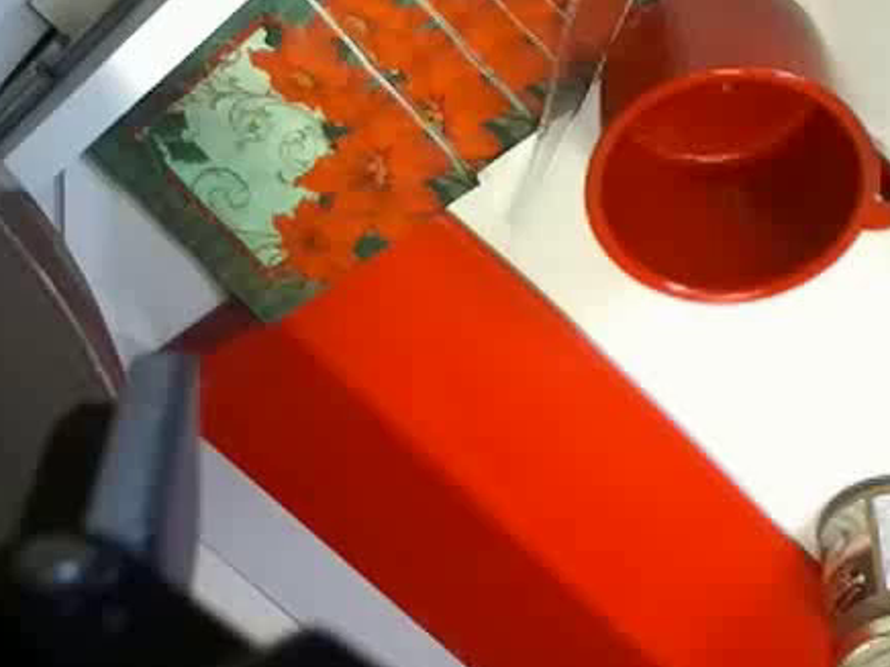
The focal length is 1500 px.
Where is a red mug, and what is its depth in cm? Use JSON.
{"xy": [746, 176], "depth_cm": 55.7}
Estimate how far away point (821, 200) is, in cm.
52.9
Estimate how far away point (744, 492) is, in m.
0.662
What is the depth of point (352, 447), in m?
0.697
